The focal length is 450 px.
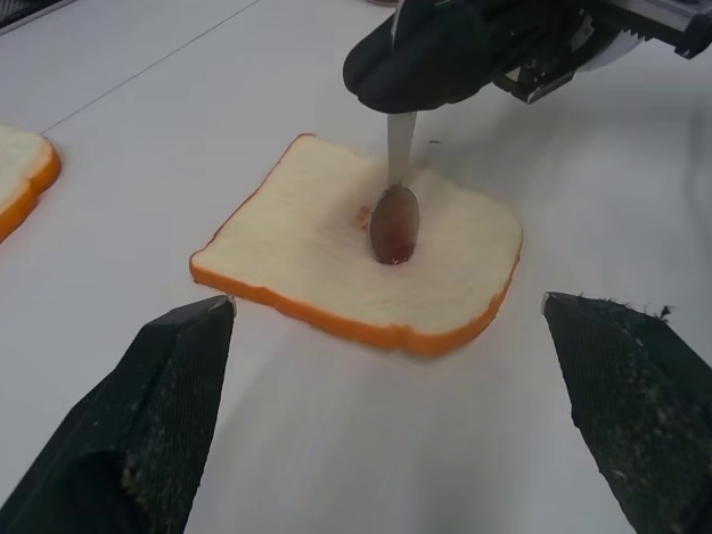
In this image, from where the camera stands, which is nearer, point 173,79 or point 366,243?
point 366,243

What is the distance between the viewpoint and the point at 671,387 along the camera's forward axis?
0.062 metres

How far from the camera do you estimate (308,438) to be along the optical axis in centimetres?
17.2

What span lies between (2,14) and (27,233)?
0.298 metres

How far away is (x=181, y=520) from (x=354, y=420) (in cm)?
11.2

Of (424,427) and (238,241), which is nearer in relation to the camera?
(424,427)

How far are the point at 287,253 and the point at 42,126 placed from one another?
0.216 meters

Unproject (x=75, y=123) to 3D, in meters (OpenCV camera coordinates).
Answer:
(-0.191, -0.098, 0.303)

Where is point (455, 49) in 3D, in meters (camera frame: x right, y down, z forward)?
(0.030, -0.065, 0.135)

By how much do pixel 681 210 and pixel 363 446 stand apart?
8.26 inches

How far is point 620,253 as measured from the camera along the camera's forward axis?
22.2 centimetres

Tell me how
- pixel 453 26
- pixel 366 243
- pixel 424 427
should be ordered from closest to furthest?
pixel 453 26 → pixel 424 427 → pixel 366 243

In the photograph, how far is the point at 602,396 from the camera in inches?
3.10

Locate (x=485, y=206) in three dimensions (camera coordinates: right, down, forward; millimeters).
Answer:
(66, -31, 231)

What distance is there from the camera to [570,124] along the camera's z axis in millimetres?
285

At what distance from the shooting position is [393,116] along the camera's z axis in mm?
151

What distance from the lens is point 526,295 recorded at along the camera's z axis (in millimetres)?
209

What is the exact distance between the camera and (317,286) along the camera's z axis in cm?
20.8

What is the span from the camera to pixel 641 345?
69 mm

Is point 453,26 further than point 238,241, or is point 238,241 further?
point 238,241

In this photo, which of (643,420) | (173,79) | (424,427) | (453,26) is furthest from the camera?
(173,79)

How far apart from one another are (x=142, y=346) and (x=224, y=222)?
16.9 cm

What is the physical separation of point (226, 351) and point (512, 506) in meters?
0.118
